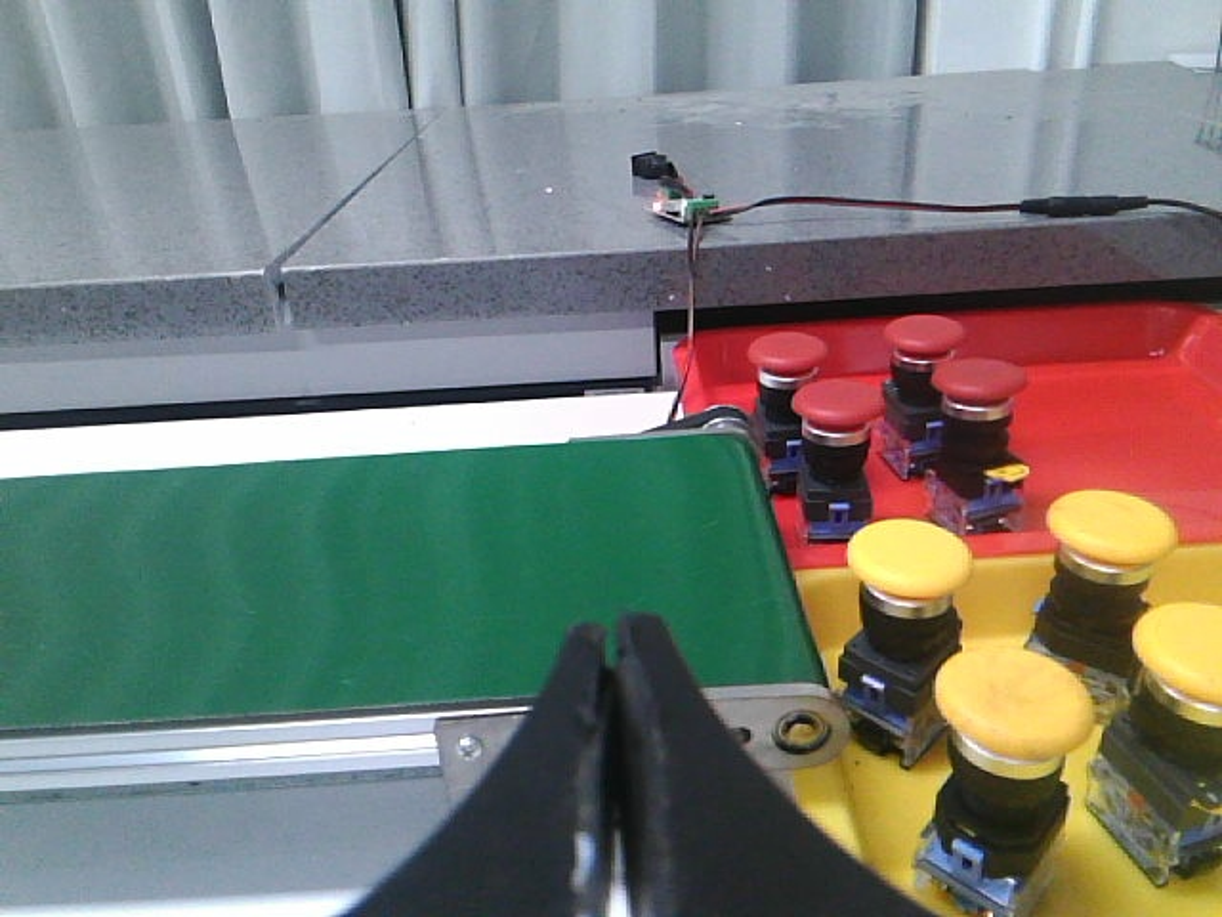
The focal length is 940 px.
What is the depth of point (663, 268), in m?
0.55
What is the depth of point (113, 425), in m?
0.61
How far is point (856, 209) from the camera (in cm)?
58.2
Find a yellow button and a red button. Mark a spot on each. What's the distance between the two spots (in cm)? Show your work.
Yellow button: at (909, 558), depth: about 29.4 cm
Red button: at (833, 405), depth: about 39.0 cm
Offset in the image plane: about 5.1 cm
Depth offset = 39.0 - 29.4 = 9.6 cm
Distance = sqrt(offset in the image plane^2 + depth offset^2) = sqrt(5.1^2 + 9.6^2) = 10.9 cm
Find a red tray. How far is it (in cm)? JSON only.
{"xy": [1117, 411], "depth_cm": 52.5}
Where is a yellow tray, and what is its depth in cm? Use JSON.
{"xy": [871, 803], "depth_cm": 30.9}
